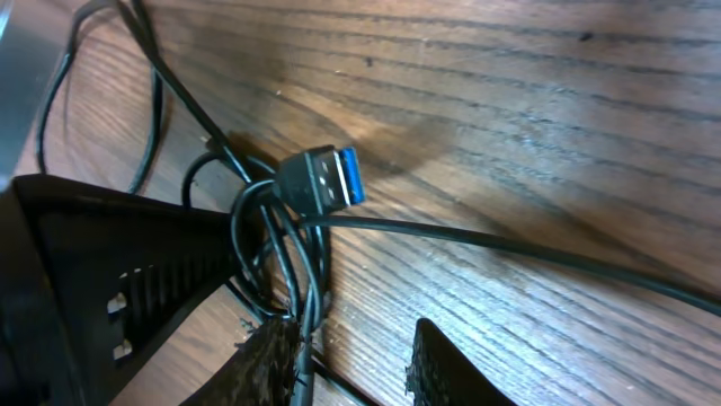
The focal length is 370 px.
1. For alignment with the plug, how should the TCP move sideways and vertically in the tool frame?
11 mm left and 33 mm up
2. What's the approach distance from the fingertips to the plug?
approx. 23 mm
